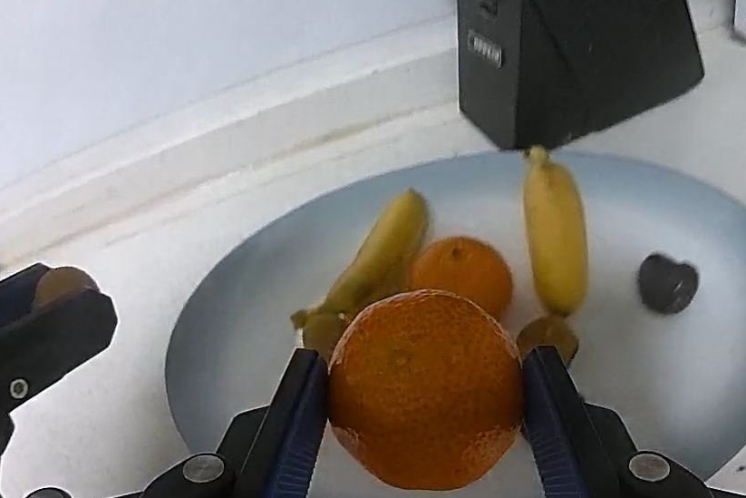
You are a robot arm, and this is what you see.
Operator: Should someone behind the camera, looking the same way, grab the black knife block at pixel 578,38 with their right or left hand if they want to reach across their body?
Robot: Left.
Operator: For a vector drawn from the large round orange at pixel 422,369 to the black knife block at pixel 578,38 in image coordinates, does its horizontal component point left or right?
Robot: Right.
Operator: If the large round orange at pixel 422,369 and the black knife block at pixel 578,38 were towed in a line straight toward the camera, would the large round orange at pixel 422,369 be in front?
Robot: Yes.
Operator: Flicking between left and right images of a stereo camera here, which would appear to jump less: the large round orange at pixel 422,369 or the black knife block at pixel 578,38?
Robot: The black knife block.
